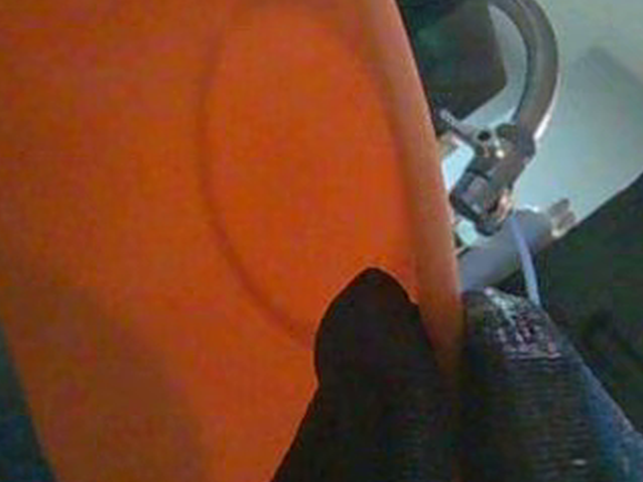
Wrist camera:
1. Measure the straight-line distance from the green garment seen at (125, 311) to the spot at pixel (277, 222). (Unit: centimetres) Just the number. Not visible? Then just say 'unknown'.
unknown
2. Find the distance between the spot at pixel (519, 368) and the camera. (Unit: centimetres) Just the number.
7.2
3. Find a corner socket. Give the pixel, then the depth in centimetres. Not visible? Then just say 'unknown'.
unknown
4. Locate an orange plate with one point. Not visible? Then just say 'unknown'.
(174, 172)
